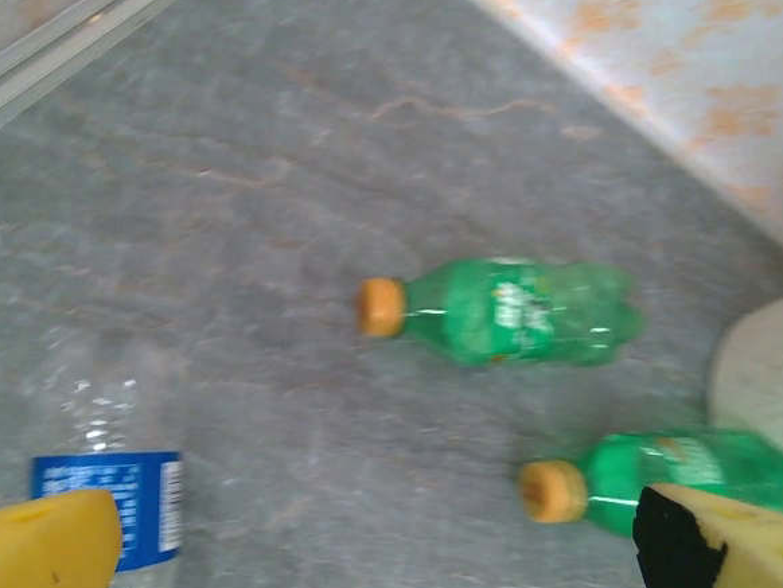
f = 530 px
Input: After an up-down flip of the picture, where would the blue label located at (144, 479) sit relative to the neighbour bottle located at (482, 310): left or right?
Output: Left.
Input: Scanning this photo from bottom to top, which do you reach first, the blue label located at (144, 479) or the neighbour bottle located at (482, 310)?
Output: The blue label.
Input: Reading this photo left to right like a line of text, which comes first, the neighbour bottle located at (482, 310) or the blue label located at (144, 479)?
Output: The blue label.
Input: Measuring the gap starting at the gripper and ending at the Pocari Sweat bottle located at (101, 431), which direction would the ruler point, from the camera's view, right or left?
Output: Left.
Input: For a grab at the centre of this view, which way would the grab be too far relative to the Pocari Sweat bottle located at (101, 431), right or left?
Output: Right.
